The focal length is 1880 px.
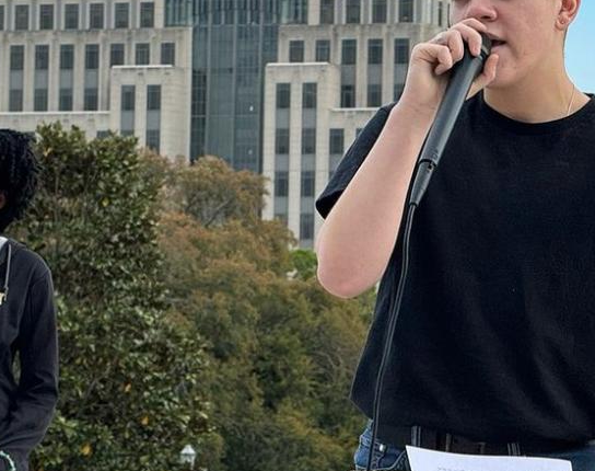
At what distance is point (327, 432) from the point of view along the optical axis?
189 feet

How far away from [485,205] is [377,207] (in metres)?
0.25

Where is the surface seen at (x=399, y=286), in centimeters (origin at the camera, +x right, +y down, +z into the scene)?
(18, 9, 324)

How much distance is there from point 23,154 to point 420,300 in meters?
2.41

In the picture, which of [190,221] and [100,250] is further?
[190,221]

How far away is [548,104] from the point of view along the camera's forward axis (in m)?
3.38

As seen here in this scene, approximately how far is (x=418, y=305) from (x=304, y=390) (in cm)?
5404

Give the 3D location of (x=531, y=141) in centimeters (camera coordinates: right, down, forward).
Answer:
(42, -17, 337)

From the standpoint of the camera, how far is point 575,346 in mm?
3298

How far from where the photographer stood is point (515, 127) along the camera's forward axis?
338cm

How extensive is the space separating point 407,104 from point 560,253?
41 centimetres

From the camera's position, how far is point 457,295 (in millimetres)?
3287

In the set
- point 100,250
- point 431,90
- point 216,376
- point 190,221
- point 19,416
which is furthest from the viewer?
point 190,221

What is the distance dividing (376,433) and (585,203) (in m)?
0.55

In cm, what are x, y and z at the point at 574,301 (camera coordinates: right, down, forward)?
(49, 12, 331)

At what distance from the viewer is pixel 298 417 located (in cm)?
5552

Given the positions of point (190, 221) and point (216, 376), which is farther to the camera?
point (190, 221)

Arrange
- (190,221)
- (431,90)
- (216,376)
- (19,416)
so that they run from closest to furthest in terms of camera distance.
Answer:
(431,90), (19,416), (216,376), (190,221)

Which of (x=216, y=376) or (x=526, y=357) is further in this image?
(x=216, y=376)

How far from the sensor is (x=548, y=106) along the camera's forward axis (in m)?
3.38

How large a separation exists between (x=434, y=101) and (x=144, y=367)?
24730 mm

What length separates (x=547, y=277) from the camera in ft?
10.8

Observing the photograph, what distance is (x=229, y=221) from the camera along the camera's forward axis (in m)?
68.2
